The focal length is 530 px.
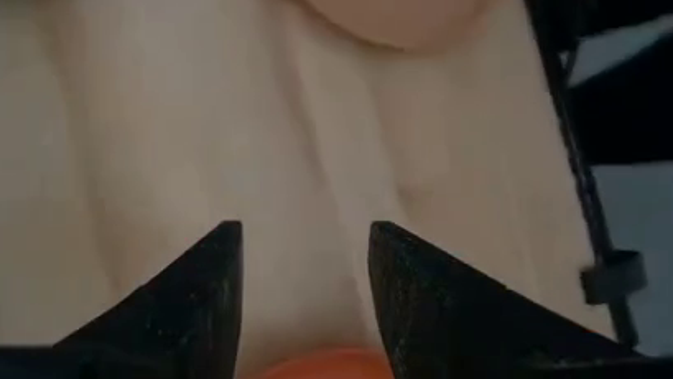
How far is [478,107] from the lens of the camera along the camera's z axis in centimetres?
39.4

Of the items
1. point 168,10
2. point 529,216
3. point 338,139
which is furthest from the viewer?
point 529,216

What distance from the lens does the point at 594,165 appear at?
1.459 ft

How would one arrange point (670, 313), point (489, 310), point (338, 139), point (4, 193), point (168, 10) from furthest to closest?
point (670, 313)
point (338, 139)
point (168, 10)
point (4, 193)
point (489, 310)

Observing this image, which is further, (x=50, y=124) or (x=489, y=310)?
(x=50, y=124)

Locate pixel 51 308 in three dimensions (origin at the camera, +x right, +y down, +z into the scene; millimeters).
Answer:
(-148, 63, 265)

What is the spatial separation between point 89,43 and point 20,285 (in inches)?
5.29

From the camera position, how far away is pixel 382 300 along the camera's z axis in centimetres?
10.0

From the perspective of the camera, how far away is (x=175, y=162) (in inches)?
11.64

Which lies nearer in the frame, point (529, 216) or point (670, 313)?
point (529, 216)

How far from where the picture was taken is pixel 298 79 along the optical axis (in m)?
0.332

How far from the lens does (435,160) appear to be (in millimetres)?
376

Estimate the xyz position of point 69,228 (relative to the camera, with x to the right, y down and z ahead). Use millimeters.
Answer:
(-142, 21, 269)

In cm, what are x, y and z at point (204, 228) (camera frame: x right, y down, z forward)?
(-7.6, 2.2, 30.3)

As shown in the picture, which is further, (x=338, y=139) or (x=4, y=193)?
(x=338, y=139)

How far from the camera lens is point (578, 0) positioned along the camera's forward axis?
0.435 m

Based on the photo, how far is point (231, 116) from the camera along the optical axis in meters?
0.312

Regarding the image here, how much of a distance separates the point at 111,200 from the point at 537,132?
308 mm

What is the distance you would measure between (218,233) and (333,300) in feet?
0.815

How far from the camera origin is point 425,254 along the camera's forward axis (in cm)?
9.1

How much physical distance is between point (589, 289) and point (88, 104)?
37.8cm

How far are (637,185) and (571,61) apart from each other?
120 millimetres

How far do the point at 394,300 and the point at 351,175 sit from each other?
0.832ft
